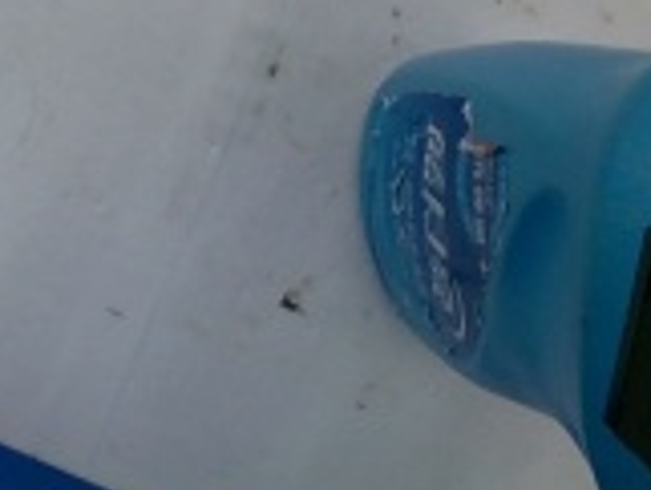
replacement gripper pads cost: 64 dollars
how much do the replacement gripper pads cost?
the replacement gripper pads cost 64 dollars.
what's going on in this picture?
a blue plastic bottle with a worn blue label lies on a whitish surface that has some small dark specks on it.
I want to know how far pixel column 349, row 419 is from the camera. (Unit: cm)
Roughly 30.5 centimeters from the viewpoint.
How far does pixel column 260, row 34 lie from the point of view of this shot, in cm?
27.9 centimeters or so.
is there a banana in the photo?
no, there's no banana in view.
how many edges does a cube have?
a cube has 12 edges.
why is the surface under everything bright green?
it's not green, it's whitish grey
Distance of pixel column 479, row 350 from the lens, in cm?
19.6 centimeters.
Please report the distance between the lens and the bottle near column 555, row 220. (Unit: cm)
Somewhere near 15.1 centimeters.
